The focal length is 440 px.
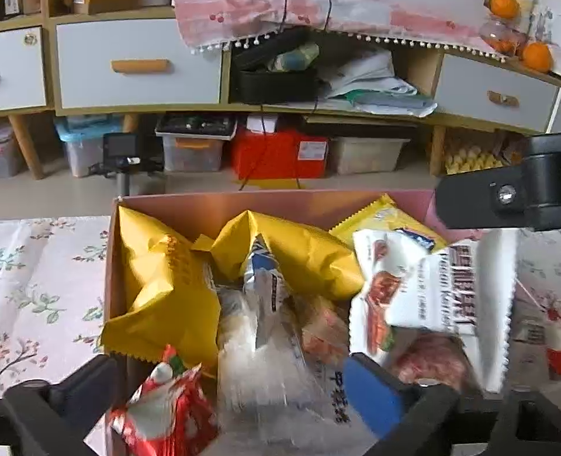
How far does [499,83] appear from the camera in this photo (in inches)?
42.63

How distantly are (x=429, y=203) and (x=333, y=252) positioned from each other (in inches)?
5.69

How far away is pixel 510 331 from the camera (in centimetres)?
18.5

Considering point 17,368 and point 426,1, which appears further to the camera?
point 426,1

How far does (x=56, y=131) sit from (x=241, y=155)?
47.6cm

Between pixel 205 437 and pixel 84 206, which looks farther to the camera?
pixel 84 206

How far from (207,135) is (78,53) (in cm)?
35.2

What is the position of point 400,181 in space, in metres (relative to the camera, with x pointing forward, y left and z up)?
(1.199, -0.340, 0.133)

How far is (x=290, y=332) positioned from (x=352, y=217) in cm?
13.7

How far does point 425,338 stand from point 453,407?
10.9cm

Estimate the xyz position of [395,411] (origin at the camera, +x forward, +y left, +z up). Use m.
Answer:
(0.102, -0.030, -0.046)

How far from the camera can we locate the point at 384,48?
109.2 centimetres

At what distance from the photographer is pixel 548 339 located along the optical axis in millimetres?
211

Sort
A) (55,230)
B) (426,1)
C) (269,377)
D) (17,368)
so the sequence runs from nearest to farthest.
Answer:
(269,377) < (17,368) < (55,230) < (426,1)

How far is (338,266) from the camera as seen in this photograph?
0.797 feet

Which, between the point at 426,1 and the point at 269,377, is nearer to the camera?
the point at 269,377

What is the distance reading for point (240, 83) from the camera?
95.6 centimetres

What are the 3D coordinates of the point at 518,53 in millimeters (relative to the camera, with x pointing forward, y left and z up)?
(1195, -790, 575)

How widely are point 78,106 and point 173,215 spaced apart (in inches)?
29.68

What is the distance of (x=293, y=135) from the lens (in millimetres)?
1055

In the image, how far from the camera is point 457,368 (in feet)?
0.611

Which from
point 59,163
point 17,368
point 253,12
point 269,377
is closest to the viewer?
point 269,377

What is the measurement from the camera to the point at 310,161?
110.5cm
